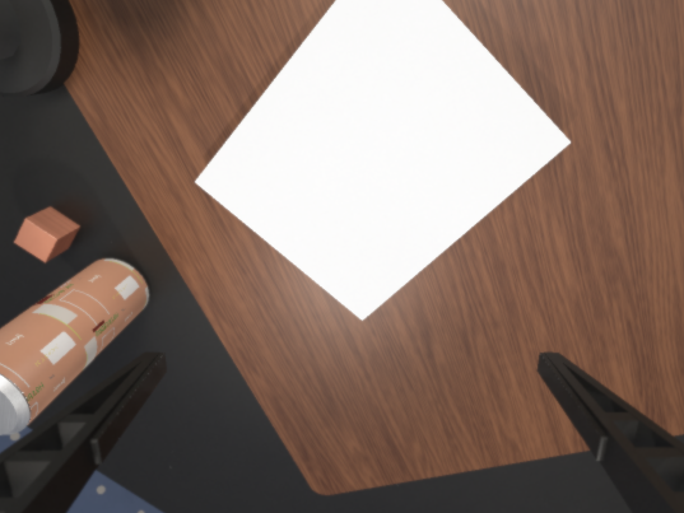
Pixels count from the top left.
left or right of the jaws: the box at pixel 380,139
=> Right.
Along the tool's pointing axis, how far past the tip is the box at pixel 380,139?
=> About 17.7 cm.
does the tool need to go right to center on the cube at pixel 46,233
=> No.
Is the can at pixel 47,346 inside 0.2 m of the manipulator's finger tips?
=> No.
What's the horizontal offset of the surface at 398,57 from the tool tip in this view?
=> Right: 2.5 cm.
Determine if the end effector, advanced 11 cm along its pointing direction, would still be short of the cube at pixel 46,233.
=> Yes.
